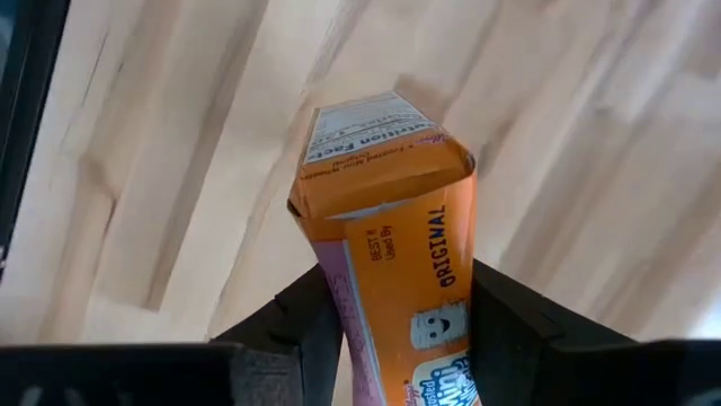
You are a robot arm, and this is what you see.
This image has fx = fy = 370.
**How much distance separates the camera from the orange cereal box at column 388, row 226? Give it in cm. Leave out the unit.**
7.1

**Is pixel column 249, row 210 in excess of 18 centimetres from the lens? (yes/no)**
Yes.

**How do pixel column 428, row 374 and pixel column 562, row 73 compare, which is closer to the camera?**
pixel column 428, row 374

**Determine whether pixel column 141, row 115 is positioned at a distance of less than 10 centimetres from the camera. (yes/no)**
No.

